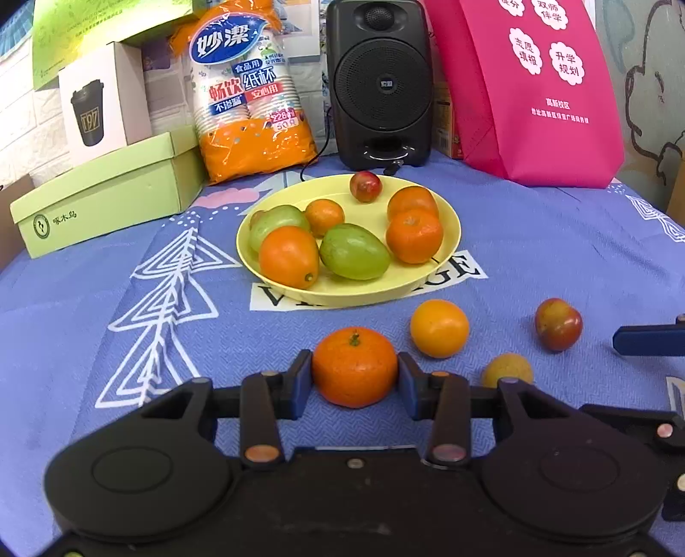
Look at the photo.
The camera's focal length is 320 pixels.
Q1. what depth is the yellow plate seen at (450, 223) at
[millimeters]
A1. Around 252 millimeters.

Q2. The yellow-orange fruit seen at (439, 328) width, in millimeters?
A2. Around 32 millimeters.

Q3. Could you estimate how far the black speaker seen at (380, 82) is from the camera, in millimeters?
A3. Around 316 millimeters.

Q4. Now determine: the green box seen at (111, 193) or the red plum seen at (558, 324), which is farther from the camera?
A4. The green box.

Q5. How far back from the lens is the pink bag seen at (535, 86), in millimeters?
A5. Around 307 millimeters.

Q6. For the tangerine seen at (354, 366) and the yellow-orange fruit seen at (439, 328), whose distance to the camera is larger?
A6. The yellow-orange fruit.

